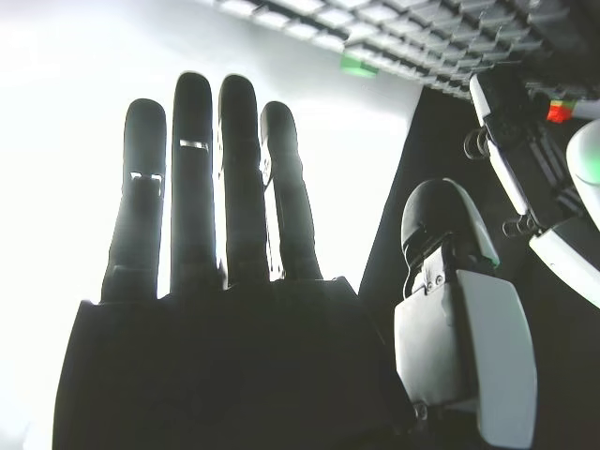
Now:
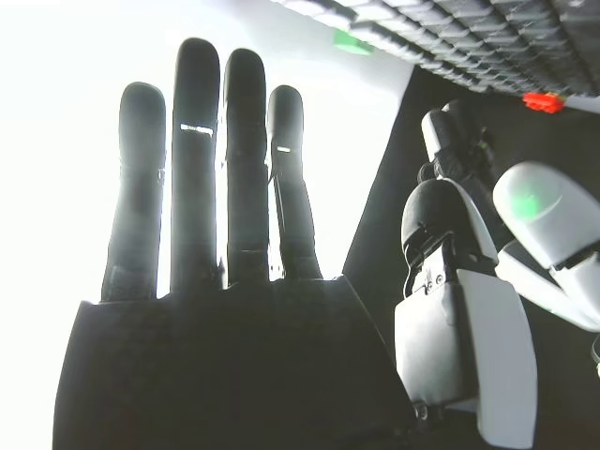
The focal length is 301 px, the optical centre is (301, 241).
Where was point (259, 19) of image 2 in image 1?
[269, 49]
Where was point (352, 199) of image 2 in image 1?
[366, 215]
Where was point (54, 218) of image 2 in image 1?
[84, 232]
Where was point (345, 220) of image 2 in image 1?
[359, 237]
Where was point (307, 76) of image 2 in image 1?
[316, 99]
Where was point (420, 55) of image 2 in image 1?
[413, 70]
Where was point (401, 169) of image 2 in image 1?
[414, 185]
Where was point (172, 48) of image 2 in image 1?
hidden
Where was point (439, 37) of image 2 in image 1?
[425, 50]
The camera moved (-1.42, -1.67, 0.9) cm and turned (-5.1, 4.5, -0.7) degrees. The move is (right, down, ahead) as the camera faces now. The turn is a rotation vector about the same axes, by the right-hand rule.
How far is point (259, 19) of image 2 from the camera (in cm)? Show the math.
In image 1: (269, 49)
Lens distortion: too large to triangulate
Estimated depth ≈ 28.4 cm
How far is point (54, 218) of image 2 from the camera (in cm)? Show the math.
In image 1: (84, 232)
Lens distortion: too large to triangulate
Estimated depth ≈ 26.9 cm
